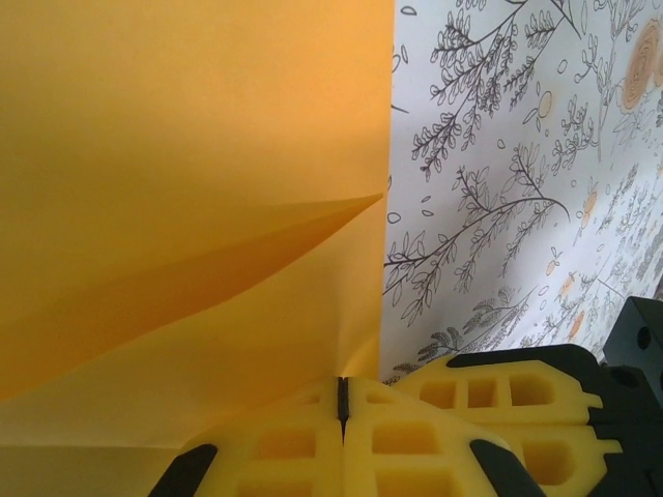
Is the distance from the camera to the spot at 345,250 greater than the distance to the paper seen at 186,155?
=> Yes.
Give me the range from the camera to the spot at 221,121. Give it in cm.
=> 6.2
Please verify whether the lens is less than 17 centimetres from the spot at 547,343.
=> No.
For this image, determine the depth of the spot at 428,414. Give it in cm.
=> 7.1
